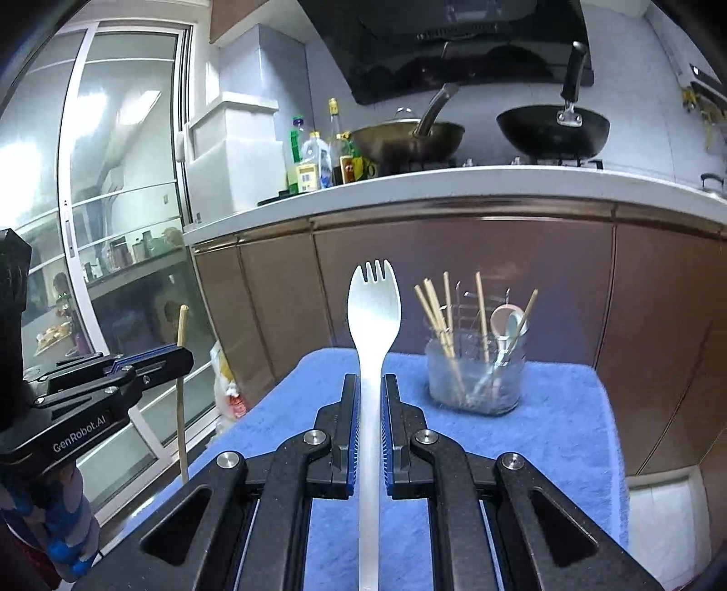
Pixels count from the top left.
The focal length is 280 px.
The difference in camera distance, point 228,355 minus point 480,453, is 61.4cm.
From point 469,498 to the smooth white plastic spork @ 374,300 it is 10.6cm.
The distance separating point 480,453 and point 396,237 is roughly 36.5cm.
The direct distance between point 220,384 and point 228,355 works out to 17.6cm.
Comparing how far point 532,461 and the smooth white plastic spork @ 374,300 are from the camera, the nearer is the smooth white plastic spork @ 374,300.
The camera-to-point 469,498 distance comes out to 5.3cm.
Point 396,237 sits 47.7cm from the camera.
